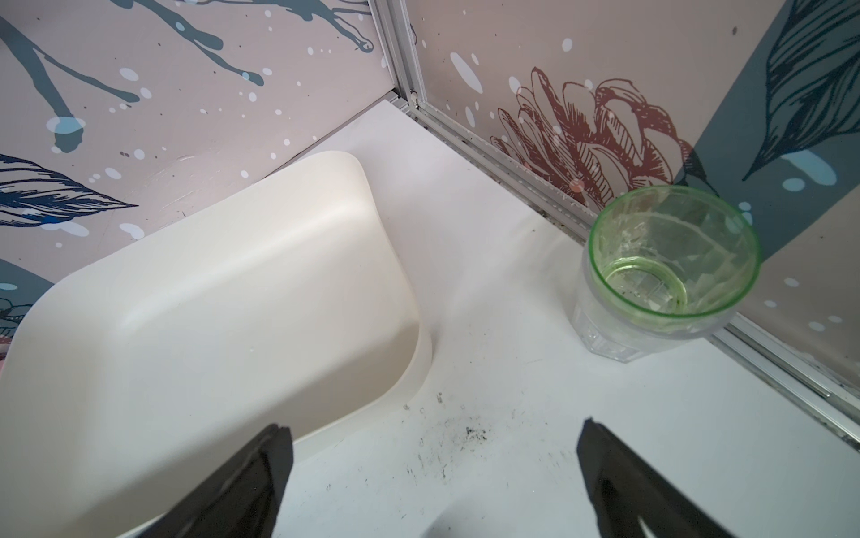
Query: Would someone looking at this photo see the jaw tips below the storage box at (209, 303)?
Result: yes
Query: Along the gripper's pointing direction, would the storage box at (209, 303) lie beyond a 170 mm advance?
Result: yes
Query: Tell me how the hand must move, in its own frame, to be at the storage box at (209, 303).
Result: left 264 mm / down 107 mm / forward 234 mm
